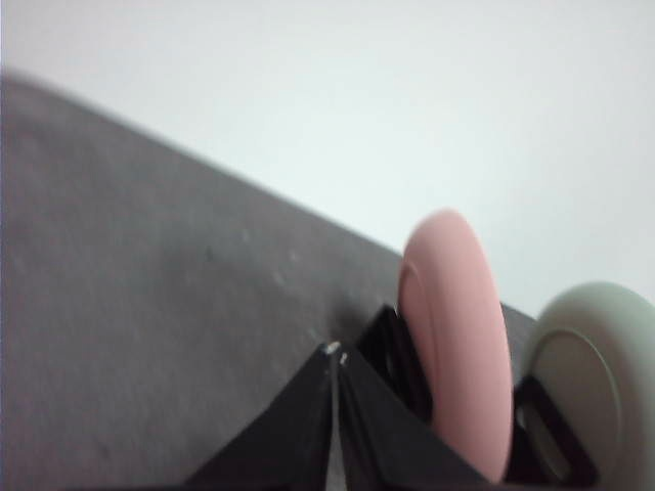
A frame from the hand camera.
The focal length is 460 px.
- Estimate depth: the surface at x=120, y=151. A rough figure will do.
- 551mm
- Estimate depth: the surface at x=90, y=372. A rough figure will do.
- 278mm
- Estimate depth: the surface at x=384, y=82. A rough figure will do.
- 663mm
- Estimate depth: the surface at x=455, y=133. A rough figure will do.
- 699mm
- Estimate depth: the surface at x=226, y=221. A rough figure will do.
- 544mm
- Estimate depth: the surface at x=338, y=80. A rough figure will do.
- 662mm
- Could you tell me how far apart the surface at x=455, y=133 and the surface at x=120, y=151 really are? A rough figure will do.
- 463mm
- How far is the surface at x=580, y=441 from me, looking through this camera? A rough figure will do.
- 341mm
